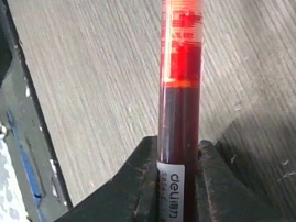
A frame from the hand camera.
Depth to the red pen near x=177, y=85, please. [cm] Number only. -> 10.8
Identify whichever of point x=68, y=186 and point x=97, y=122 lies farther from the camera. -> point x=68, y=186
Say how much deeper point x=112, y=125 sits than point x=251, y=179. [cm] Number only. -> 8.2
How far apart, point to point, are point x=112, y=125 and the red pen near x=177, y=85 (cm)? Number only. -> 11.0
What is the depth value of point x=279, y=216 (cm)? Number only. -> 8.5
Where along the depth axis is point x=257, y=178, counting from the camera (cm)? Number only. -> 13.1
